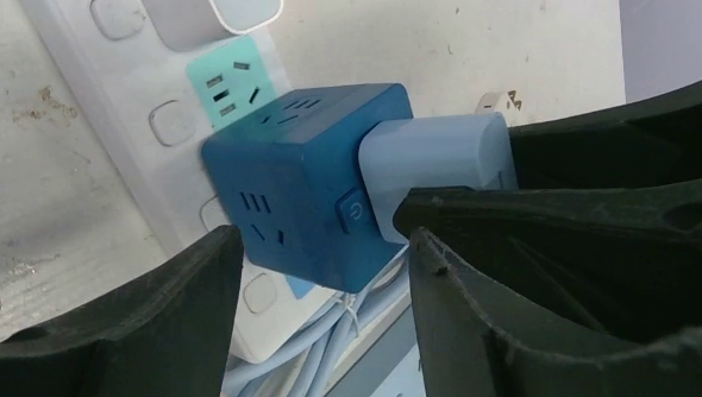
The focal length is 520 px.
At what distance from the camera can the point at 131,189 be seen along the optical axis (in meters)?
0.21

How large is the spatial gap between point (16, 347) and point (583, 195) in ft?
0.39

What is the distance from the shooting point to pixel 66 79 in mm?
188

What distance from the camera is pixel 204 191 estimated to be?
8.08 inches

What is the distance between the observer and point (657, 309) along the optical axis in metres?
0.12

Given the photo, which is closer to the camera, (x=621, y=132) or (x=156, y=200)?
(x=621, y=132)

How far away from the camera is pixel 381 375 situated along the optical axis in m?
0.31

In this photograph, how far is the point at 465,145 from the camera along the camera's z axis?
0.15 meters

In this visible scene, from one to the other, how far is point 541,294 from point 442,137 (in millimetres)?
52

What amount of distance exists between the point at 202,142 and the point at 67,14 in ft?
0.21

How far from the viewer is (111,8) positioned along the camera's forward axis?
171mm

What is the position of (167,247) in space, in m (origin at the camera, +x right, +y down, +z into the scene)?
(-0.079, 0.021, 0.219)

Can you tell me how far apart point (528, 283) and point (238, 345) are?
0.14 m

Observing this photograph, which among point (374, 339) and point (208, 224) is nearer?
point (208, 224)

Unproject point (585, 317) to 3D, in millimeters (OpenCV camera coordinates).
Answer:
(60, 31, 134)

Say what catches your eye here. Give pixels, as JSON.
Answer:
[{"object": "pale blue cable", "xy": [309, 378]}]

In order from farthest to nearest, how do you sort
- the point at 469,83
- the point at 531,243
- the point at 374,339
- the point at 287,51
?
the point at 469,83 > the point at 374,339 > the point at 287,51 > the point at 531,243

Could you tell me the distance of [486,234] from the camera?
143mm
